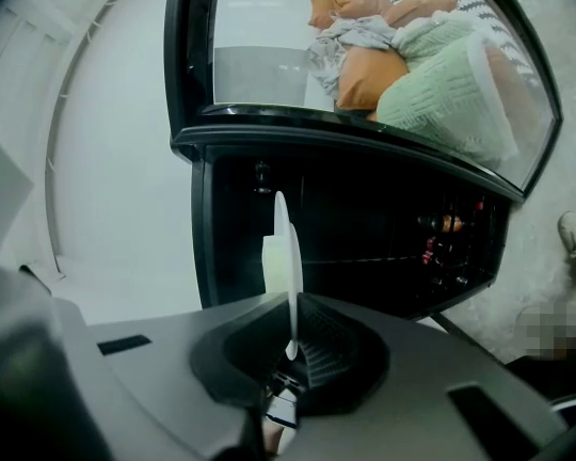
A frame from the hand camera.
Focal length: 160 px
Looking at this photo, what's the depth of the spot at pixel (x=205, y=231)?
It's 230 millimetres away.
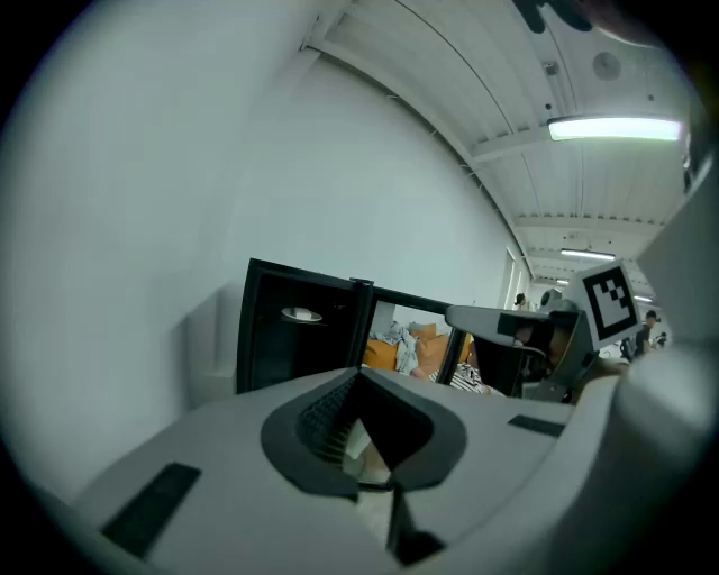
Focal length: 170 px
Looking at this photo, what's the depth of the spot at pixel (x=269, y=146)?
It's 706 millimetres away.
